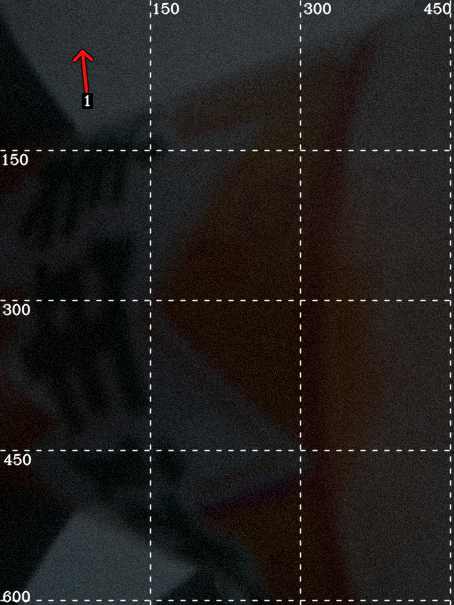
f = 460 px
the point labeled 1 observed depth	17 cm.
